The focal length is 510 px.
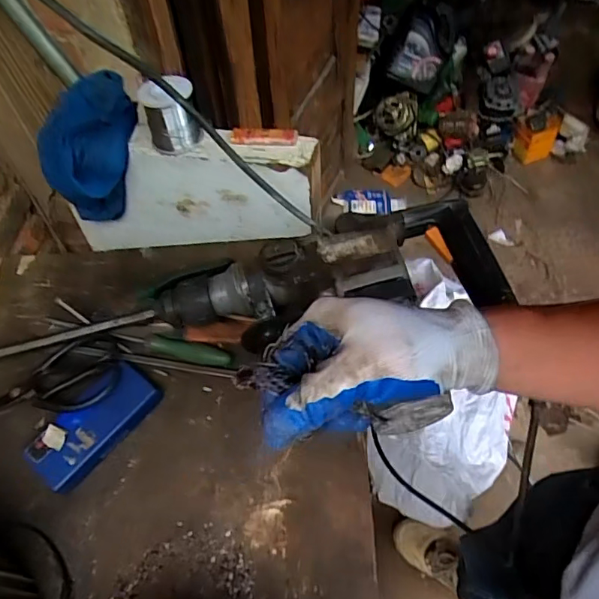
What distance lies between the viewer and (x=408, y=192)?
1315 millimetres

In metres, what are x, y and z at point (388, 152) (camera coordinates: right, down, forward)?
(0.221, -0.366, 1.278)

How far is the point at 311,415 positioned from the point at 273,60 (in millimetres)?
720

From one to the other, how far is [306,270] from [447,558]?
82.4 centimetres

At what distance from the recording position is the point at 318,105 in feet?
3.148

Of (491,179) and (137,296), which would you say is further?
(491,179)

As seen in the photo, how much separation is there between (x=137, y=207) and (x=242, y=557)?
0.418 metres

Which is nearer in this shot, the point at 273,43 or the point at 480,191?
the point at 273,43

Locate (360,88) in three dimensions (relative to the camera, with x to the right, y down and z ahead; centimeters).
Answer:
(12.9, -44.5, 108.7)

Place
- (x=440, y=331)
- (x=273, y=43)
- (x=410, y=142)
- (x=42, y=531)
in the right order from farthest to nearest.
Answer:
(x=410, y=142)
(x=273, y=43)
(x=42, y=531)
(x=440, y=331)

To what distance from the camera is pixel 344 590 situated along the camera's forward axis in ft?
1.510

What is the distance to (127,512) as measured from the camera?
0.497m

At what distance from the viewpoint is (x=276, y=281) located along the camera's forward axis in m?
0.546

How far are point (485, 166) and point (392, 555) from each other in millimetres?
934

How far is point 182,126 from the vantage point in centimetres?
55.4

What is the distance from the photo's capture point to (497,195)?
1299mm

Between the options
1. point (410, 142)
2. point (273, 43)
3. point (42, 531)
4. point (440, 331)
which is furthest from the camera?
point (410, 142)

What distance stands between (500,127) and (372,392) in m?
1.091

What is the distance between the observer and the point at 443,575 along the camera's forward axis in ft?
3.489

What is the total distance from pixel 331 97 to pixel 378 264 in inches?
23.35

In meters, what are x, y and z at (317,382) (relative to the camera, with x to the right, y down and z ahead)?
(0.010, 0.047, 0.293)

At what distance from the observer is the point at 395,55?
1025 mm

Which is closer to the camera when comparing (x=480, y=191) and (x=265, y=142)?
(x=265, y=142)
